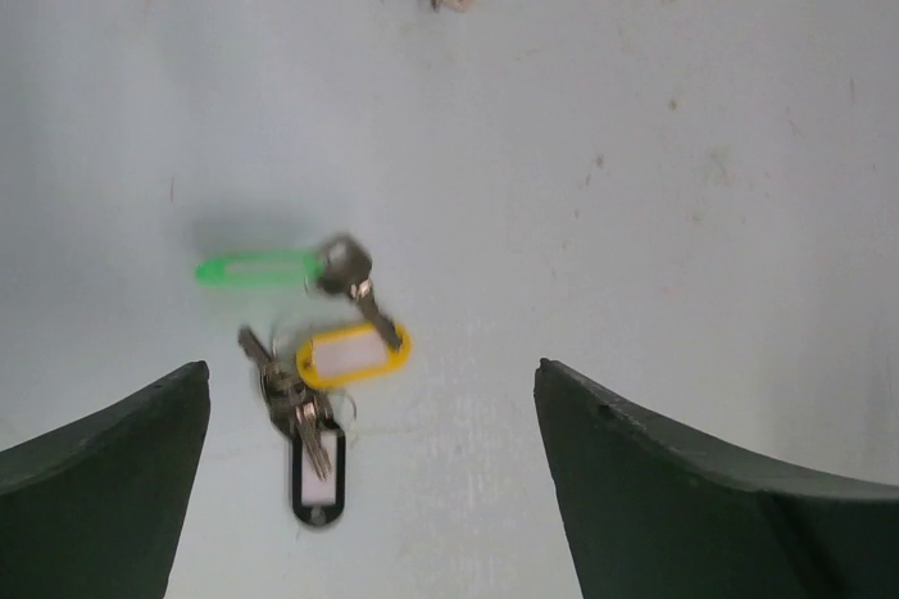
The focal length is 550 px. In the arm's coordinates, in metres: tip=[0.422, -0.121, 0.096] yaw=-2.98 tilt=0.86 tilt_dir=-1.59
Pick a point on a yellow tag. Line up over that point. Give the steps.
Yellow tag: at (354, 354)
Going straight down, the gripper lands at: (336, 350)
Error right in the picture ≈ 0.008 m
Error up in the picture ≈ -0.002 m
Picture right, in the arm's axes = (cos(yaw), sin(yaw)) = (cos(-2.98), sin(-2.98)) = (-0.987, -0.161)
Picture up, in the arm's axes = (-sin(yaw), cos(yaw)) = (0.161, -0.987)
Move = error right * picture right + error up * picture up = 0.008 * (-0.987, -0.161) + (-0.002) * (0.161, -0.987) = (-0.008, 0.001) m
Target = tip + move = (0.422, -0.121) + (-0.008, 0.001) = (0.414, -0.120) m
Length of the move = sqrt((-0.008)^2 + 0.001^2) = 0.008 m
Lined up to begin with (within 0.02 m)? 0.008 < 0.02, so yes
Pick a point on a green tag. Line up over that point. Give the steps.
Green tag: at (254, 271)
Going straight down, the gripper lands at: (336, 350)
Error right in the picture ≈ -0.032 m
Error up in the picture ≈ 0.033 m
Picture right, in the arm's axes = (cos(yaw), sin(yaw)) = (cos(-2.98), sin(-2.98)) = (-0.987, -0.161)
Picture up, in the arm's axes = (-sin(yaw), cos(yaw)) = (0.161, -0.987)
Move = error right * picture right + error up * picture up = -0.032 * (-0.987, -0.161) + 0.033 * (0.161, -0.987) = (0.037, -0.027) m
Target = tip + move = (0.422, -0.121) + (0.037, -0.027) = (0.459, -0.148) m
Length of the move = sqrt(0.037^2 + (-0.027)^2) = 0.046 m
Lined up to begin with (within 0.02 m)? 0.046 >= 0.02, so no
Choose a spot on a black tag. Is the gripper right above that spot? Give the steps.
Black tag: at (319, 475)
Going straight down, the gripper lands at: (336, 350)
Error right in the picture ≈ -0.007 m
Error up in the picture ≈ -0.051 m
Picture right, in the arm's axes = (cos(yaw), sin(yaw)) = (cos(-2.98), sin(-2.98)) = (-0.987, -0.161)
Picture up, in the arm's axes = (-sin(yaw), cos(yaw)) = (0.161, -0.987)
Move = error right * picture right + error up * picture up = -0.007 * (-0.987, -0.161) + (-0.051) * (0.161, -0.987) = (-0.001, 0.051) m
Target = tip + move = (0.422, -0.121) + (-0.001, 0.051) = (0.421, -0.070) m
Length of the move = sqrt((-0.001)^2 + 0.051^2) = 0.051 m
Lined up (within 0.02 m)? 0.051 >= 0.02, so no
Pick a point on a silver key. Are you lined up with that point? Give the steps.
Silver key: at (355, 281)
Going straight down, the gripper lands at: (336, 350)
Error right in the picture ≈ 0.009 m
Error up in the picture ≈ 0.029 m
Picture right, in the arm's axes = (cos(yaw), sin(yaw)) = (cos(-2.98), sin(-2.98)) = (-0.987, -0.161)
Picture up, in the arm's axes = (-sin(yaw), cos(yaw)) = (0.161, -0.987)
Move = error right * picture right + error up * picture up = 0.009 * (-0.987, -0.161) + 0.029 * (0.161, -0.987) = (-0.004, -0.030) m
Target = tip + move = (0.422, -0.121) + (-0.004, -0.030) = (0.418, -0.151) m
Length of the move = sqrt((-0.004)^2 + (-0.030)^2) = 0.030 m
Lined up (within 0.02 m)? 0.030 >= 0.02, so no
